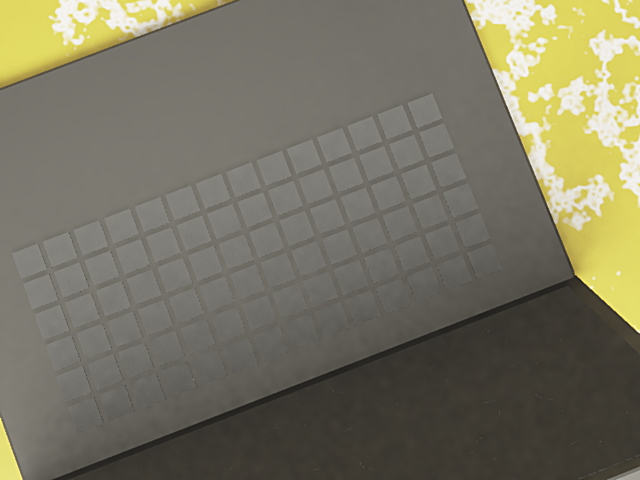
Check whether the distance from the camera to the spot at x=359, y=310 exceeds 10 inches. Reply YES or NO.

YES

how far apart the laptop at x=296, y=263 and the spot at x=359, y=310
Give it in inches. Round it. Just the number.

2

What's the distance to the laptop at x=296, y=263 from the camera position? Give it in inches. Round it. Just the number.

29

